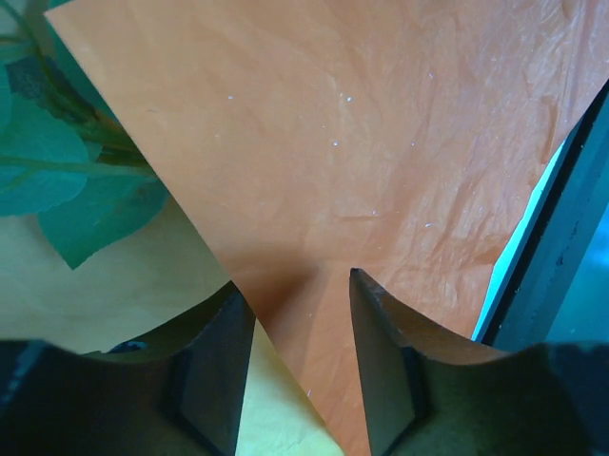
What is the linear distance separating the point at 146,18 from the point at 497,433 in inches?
4.42

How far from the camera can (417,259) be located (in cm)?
22.0

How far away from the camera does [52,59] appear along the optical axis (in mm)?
90

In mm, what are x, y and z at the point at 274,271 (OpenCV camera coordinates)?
(-12, 15, 147)

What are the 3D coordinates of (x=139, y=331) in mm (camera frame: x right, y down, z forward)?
(-65, 38, 144)

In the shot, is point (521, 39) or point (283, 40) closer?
point (283, 40)

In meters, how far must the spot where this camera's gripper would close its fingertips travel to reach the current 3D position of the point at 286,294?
0.013

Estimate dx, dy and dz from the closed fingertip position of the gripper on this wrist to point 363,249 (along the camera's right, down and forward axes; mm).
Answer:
(30, -10, 33)

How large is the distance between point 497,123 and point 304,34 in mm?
155

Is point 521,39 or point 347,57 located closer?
point 347,57

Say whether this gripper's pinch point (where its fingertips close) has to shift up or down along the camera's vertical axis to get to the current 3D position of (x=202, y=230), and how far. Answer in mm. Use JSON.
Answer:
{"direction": "up", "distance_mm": 18}

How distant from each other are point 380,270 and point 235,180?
0.104 metres

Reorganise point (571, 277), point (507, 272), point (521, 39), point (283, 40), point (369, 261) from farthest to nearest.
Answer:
point (571, 277)
point (507, 272)
point (521, 39)
point (369, 261)
point (283, 40)

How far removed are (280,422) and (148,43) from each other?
192 mm

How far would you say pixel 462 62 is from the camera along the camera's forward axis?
7.40 inches

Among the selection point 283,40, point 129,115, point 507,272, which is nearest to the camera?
point 129,115

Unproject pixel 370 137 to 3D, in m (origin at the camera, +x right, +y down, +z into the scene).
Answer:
(0.028, -0.042, 0.161)

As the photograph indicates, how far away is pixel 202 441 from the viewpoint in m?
0.075

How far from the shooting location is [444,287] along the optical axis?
254 mm

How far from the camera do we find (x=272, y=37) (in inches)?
4.64

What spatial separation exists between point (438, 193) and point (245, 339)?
0.480 ft

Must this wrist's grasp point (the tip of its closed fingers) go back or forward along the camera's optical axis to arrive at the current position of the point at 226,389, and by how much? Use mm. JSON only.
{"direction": "back", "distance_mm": 57}

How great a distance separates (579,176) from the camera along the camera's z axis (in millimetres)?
368

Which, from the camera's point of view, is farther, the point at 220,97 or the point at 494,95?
the point at 494,95

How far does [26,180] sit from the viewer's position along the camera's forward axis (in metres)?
0.086

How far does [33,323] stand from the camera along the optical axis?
4.82 inches
